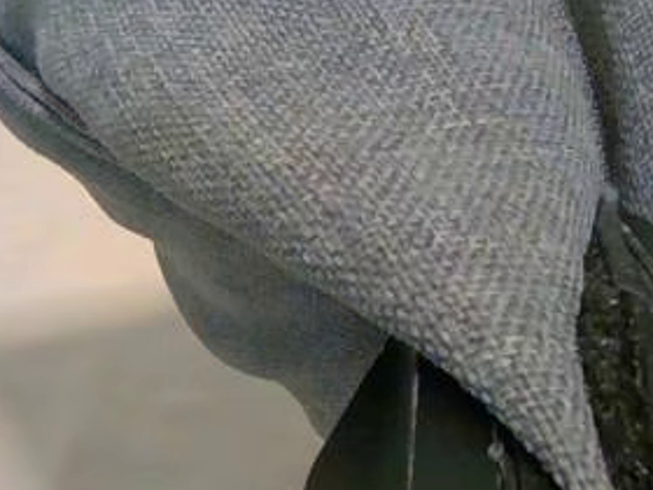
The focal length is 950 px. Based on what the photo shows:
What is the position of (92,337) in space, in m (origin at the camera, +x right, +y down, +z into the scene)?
(-0.116, 0.045, 0.505)

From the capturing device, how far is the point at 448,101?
8.0 centimetres

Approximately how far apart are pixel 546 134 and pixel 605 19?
3.0 cm

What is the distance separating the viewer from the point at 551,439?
0.209 ft

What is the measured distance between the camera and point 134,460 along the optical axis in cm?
45.1

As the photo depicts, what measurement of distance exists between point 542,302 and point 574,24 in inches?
1.82

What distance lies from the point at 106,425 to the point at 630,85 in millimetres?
402

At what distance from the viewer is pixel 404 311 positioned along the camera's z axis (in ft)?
0.229

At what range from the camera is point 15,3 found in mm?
121

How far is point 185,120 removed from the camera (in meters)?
0.085

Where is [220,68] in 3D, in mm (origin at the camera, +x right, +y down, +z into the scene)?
(-9, -16, 86)

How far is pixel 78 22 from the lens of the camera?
0.336 ft

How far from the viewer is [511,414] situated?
0.065m

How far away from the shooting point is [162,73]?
0.292 ft

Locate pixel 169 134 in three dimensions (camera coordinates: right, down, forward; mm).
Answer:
(-14, -10, 87)
